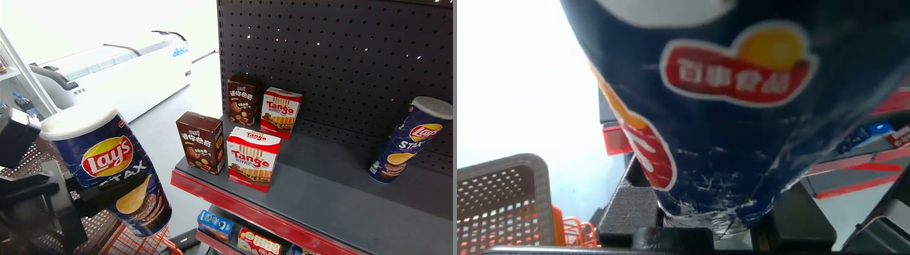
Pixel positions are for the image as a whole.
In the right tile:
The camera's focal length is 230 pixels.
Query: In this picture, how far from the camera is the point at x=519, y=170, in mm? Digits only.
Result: 301
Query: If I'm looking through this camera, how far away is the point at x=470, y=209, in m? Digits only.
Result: 0.319
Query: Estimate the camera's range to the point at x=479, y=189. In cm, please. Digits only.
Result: 30.3
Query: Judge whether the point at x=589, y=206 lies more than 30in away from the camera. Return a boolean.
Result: true
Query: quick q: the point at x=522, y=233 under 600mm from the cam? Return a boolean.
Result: true
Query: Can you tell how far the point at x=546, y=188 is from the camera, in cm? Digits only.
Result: 28.6
